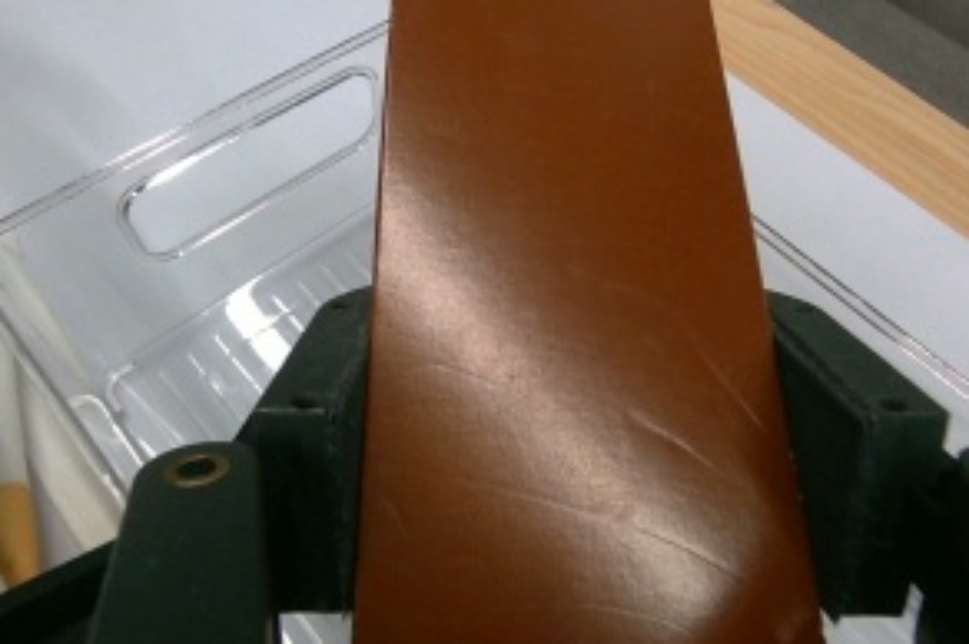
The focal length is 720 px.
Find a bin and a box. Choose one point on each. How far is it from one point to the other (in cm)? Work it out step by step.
Bin: pixel (210, 230), depth ≈ 25.8 cm
Box: pixel (552, 230), depth ≈ 8.9 cm
Offset in the image plane ≈ 11.1 cm
Depth offset = 25.8 - 8.9 = 16.9 cm
Distance = √(offset in the image plane² + depth offset²) = √(11.1² + 16.9²) = 20.2 cm
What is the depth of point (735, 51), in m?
0.35
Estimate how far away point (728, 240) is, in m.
0.09
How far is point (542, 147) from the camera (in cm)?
9.3
